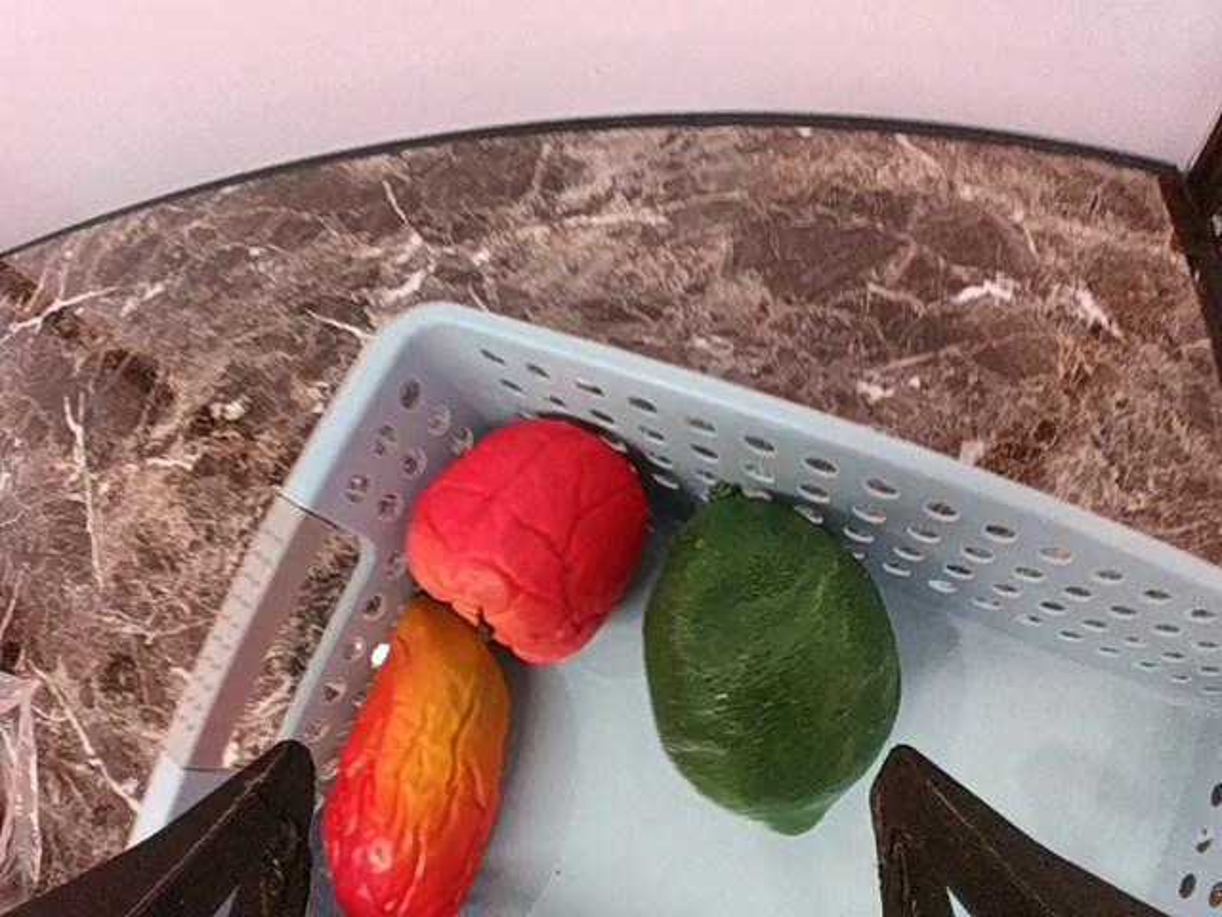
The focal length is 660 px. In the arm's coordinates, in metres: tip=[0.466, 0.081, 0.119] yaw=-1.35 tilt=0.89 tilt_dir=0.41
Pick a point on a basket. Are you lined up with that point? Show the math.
Basket: at (1058, 635)
Going straight down, the gripper lands at: (674, 762)
Offset right in the picture ≈ 0.119 m
Offset up in the picture ≈ 0.025 m
Picture right, in the arm's axes = (cos(yaw), sin(yaw)) = (cos(-1.35), sin(-1.35)) = (0.219, -0.976)
Picture up, in the arm's axes = (-sin(yaw), cos(yaw)) = (0.976, 0.219)
Move = offset right × picture right + offset up × picture up = 0.119 × (0.219, -0.976) + 0.025 × (0.976, 0.219) = (0.050, -0.111) m
Target = tip + move = (0.466, 0.081) + (0.050, -0.111) = (0.516, -0.030) m
Distance to move = √(0.050² + (-0.111)²) = 0.122 m
Lined up (within 0.02 m)? 0.122 ≥ 0.02, so no
